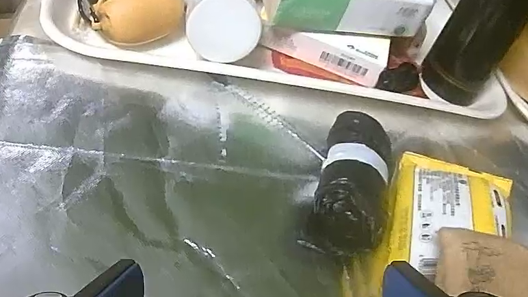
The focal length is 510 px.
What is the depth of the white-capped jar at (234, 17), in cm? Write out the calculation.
True span ≈ 5.1 cm
Opposite edges: (187, 17), (260, 17)
Apparent span = 260 - 187 = 73 px
Depth = focal length × true span / apparent span = 510 × 5.1 / 73 = 35.6 cm
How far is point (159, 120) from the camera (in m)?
0.335
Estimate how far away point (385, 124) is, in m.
0.406
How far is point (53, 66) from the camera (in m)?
0.340
